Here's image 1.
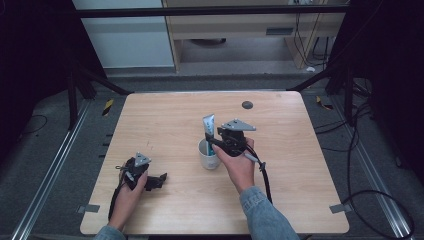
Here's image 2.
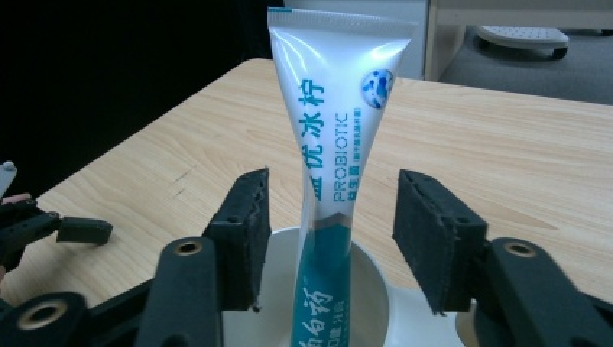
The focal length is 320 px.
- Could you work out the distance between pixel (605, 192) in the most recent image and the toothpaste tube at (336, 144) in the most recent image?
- Somewhere around 283 millimeters.
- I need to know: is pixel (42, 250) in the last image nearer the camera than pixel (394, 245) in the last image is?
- No
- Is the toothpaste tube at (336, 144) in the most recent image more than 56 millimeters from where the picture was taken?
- Yes
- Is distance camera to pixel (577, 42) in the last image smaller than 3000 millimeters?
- Yes
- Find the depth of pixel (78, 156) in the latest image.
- Somewhere near 1124 millimeters.
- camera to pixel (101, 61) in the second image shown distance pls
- I'd say 1084 millimeters.
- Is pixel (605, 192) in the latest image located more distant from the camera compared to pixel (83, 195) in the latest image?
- No
